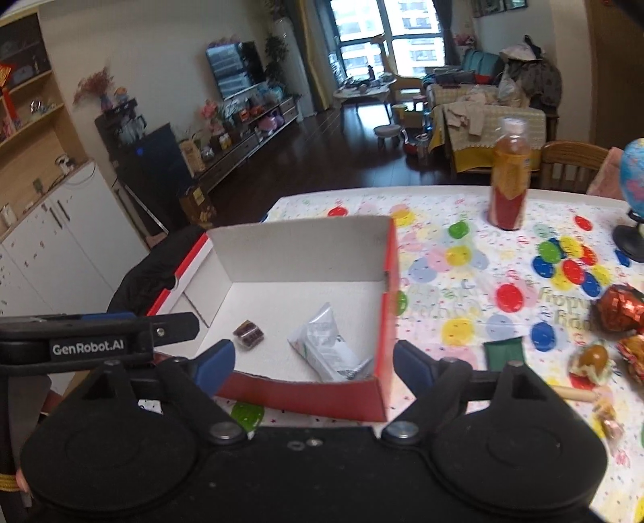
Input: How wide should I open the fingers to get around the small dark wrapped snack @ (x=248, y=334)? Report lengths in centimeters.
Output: 3.3 cm.
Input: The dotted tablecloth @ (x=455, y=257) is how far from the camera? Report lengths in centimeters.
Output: 41.6 cm.
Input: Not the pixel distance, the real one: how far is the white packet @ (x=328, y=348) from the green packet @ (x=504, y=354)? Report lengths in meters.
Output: 0.206 m.
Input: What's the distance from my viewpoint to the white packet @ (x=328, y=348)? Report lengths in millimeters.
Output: 338 mm.
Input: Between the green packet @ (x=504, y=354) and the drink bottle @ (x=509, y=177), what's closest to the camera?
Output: The green packet.
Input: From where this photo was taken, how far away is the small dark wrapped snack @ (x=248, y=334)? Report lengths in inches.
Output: 14.8 in.
